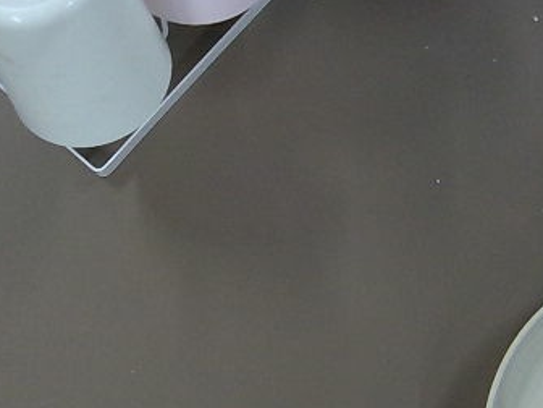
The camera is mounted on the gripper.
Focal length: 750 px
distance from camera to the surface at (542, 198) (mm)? About 417 millimeters.
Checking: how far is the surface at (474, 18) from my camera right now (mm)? The surface at (474, 18) sits about 435 millimeters away.
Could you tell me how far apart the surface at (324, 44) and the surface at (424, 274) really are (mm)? About 141 millimeters.
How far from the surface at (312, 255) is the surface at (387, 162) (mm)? About 66 millimeters.
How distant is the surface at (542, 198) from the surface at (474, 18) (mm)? I'd say 109 millimeters.
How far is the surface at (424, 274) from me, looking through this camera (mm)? 408 millimeters.
